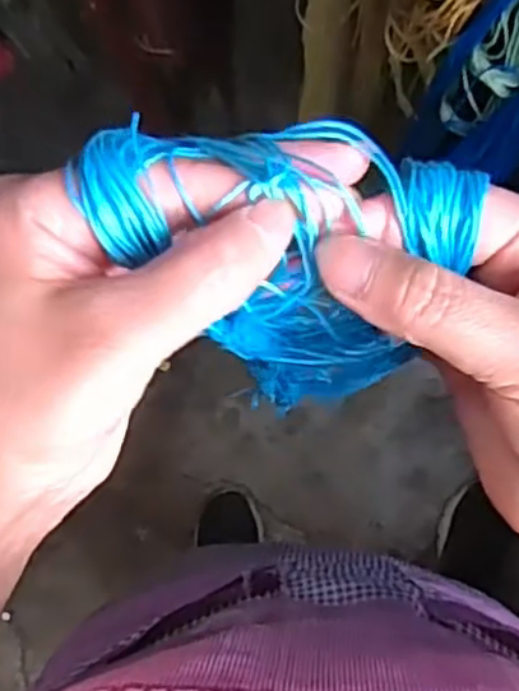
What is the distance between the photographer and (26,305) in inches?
8.56

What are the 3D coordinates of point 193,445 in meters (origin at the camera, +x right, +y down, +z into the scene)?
(-0.099, 0.152, 1.245)

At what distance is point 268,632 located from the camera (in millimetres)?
281

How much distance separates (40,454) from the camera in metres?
0.221

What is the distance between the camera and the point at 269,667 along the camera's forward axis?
0.814 ft

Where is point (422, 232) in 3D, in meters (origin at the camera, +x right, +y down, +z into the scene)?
(0.048, -0.032, 0.247)

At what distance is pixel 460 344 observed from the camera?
0.732 ft

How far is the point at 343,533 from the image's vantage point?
4.149 feet

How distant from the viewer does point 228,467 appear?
1.273 m

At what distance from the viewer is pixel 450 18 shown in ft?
1.074

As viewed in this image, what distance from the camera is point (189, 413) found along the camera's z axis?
4.042 feet

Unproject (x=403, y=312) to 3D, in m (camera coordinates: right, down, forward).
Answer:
(0.039, -0.008, 0.225)

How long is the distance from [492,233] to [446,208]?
16 millimetres

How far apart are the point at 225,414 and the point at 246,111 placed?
537mm
